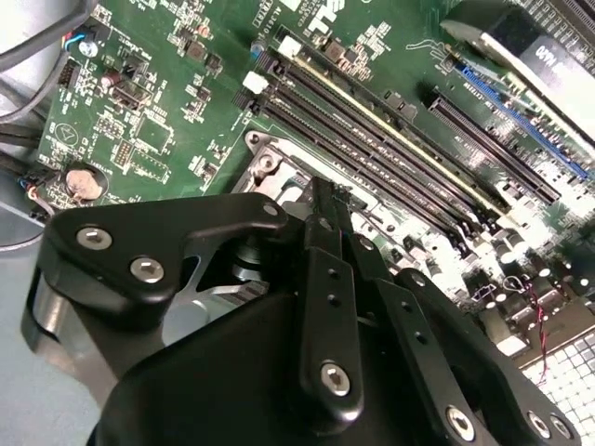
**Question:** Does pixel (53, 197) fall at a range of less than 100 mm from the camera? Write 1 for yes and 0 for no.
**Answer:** 0

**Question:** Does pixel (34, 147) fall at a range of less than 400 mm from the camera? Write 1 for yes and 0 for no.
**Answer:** 1

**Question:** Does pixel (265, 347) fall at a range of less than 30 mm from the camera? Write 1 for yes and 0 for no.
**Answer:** 0

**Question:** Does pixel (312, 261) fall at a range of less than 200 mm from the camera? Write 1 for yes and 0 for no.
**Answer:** 1

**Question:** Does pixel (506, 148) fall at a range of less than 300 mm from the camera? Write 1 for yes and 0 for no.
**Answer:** 1

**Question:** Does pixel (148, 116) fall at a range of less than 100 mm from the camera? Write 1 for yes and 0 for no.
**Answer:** 0

